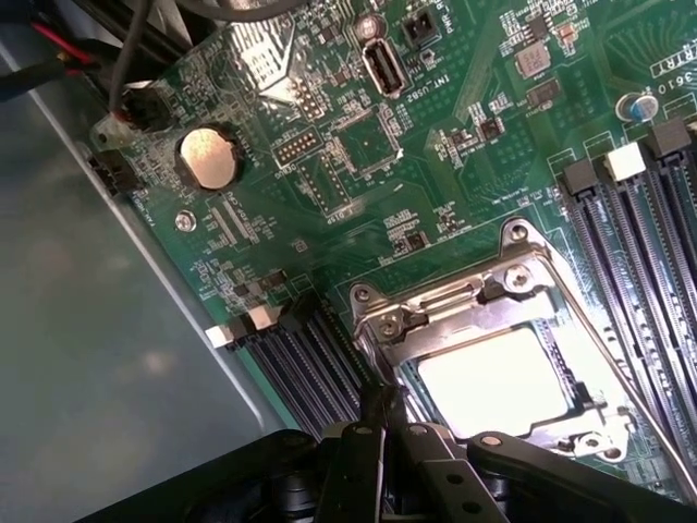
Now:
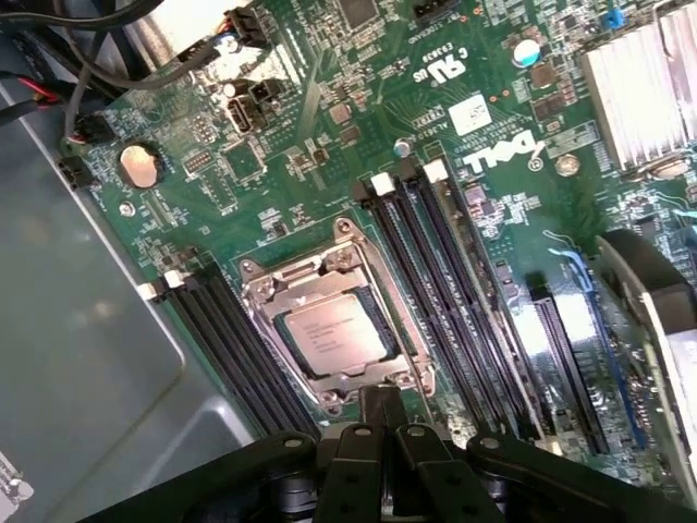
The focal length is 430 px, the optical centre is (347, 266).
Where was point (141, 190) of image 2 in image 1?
[207, 193]
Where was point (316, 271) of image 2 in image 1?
[474, 298]
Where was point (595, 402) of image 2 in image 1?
out of view
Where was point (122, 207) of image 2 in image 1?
[179, 219]
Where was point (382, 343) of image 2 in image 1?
[562, 395]
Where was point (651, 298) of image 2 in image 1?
out of view
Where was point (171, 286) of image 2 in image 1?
[258, 327]
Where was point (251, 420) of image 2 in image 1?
hidden
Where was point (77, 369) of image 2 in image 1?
[135, 464]
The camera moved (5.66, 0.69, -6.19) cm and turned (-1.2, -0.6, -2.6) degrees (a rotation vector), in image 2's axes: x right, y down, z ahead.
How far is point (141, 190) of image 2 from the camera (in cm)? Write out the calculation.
In image 1: (207, 193)
Lens distortion: small
With the camera's turn undone = (207, 193) rotated by (1.2, 0.6, 2.6) degrees = (215, 178)
Parallax in x = 215 − 141 = 74 px
Pixels from centre = 215 − 347 = -132 px
Depth = (focal length × move right − pixels from centre × move ahead) / parallax = (430 × 5.66 − (-132) × (-6.19)) / 74 = (2433.8 − 817.08) / 74 = 1616.72 / 74 = 21.8 cm
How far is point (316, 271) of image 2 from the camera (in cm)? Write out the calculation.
In image 1: (474, 298)
Lens distortion: small
With the camera's turn undone = (474, 298) rotated by (1.2, 0.6, 2.6) degrees = (477, 295)
Parallax in x = 477 − 316 = 161 px
Pixels from centre = 477 − 347 = 130 px
Depth = (focal length × move right − pixels from centre × move ahead) / parallax = (430 × 5.66 − 130 × (-6.19)) / 161 = (2433.8 − (-804.7)) / 161 = 3238.5 / 161 = 20.1 cm
